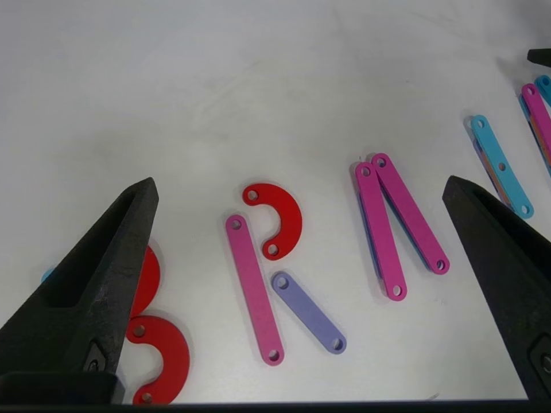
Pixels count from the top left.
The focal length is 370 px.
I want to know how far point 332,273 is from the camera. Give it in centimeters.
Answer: 33.4 centimeters
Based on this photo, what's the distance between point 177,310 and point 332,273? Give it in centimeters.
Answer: 13.7 centimeters
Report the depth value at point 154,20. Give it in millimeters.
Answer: 336 millimeters
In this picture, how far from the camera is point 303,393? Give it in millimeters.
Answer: 311 millimeters
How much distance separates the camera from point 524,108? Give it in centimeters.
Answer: 41.8 centimeters
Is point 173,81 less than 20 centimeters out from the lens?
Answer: no
